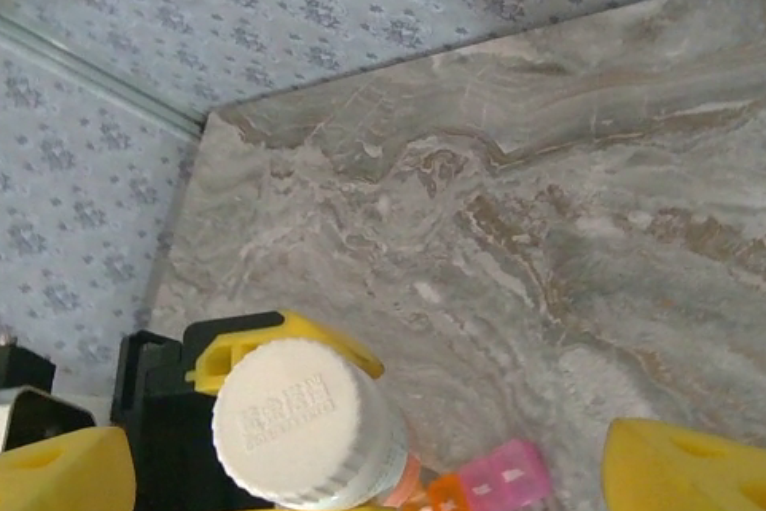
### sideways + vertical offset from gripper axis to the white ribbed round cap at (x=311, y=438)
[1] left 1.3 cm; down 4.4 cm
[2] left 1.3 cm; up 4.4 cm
1

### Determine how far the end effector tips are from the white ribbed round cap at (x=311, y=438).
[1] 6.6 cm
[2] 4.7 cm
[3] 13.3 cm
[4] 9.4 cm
1

